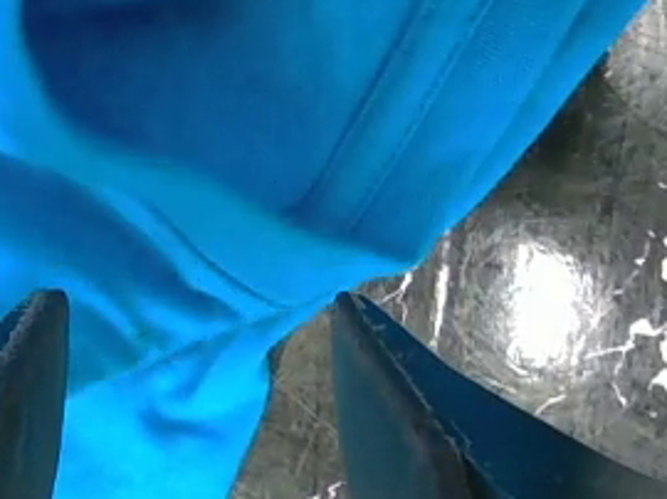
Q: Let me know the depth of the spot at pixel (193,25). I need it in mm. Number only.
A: 174
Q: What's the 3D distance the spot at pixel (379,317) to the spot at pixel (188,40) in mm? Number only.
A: 68
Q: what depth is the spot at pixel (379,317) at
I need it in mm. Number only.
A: 139
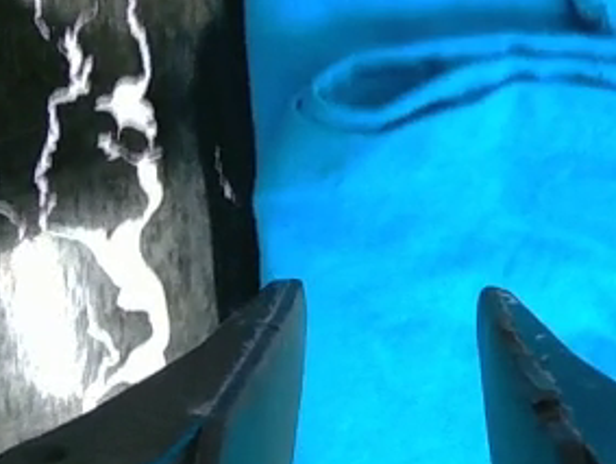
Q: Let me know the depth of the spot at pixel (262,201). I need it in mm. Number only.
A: 168
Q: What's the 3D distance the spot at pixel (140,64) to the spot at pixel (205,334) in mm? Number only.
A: 62
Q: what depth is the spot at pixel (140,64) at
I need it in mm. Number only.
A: 161
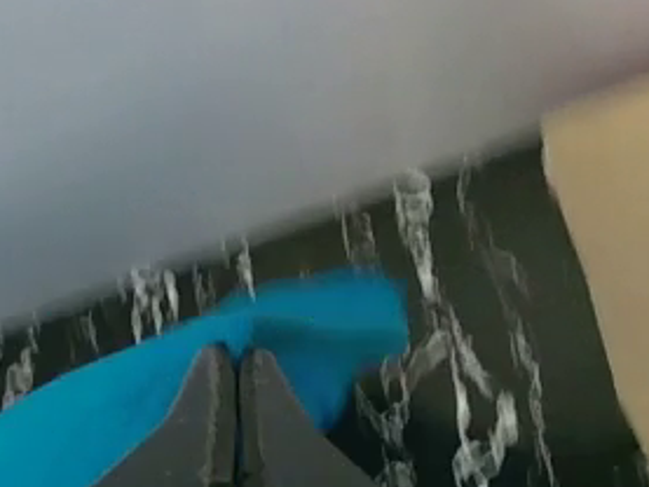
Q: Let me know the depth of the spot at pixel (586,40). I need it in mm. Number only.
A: 558
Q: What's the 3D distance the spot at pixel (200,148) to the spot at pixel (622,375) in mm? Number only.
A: 287
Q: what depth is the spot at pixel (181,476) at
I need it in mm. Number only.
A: 92
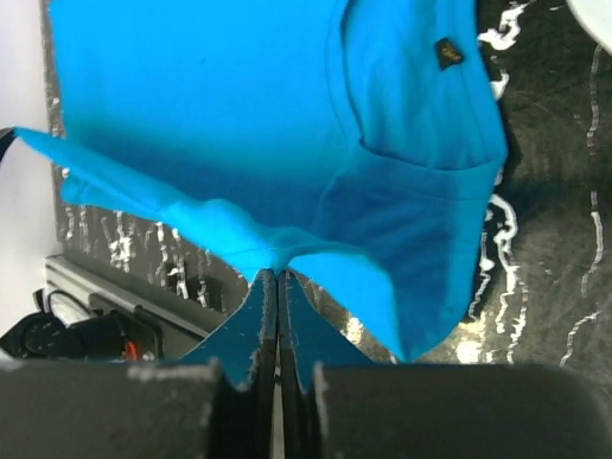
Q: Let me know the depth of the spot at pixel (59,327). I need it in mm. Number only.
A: 536
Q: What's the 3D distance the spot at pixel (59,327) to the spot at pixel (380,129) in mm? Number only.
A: 450
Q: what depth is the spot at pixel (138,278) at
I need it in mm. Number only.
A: 580
